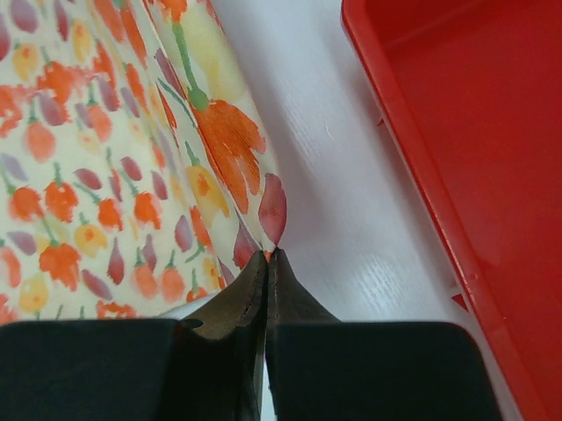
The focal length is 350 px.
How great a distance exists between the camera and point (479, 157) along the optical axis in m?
0.27

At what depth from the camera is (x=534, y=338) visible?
267mm

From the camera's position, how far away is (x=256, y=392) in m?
0.07

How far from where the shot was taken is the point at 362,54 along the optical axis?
0.21 meters

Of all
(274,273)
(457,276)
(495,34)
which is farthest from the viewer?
(495,34)

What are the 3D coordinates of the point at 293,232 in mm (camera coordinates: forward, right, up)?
(288, 9, -16)

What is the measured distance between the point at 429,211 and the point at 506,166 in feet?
0.36

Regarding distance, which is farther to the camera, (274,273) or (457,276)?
(457,276)

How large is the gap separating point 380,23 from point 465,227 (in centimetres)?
16.5

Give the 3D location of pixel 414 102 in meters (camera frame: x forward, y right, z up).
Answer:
(0.271, 0.103, 0.087)

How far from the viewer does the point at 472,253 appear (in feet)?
0.69

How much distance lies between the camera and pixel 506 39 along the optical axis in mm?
264

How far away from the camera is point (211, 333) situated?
0.04 m

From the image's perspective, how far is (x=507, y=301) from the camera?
0.882ft

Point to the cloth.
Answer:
(132, 158)

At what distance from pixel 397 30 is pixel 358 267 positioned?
0.597 ft

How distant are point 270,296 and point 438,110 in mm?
239

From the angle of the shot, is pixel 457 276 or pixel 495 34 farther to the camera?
pixel 495 34
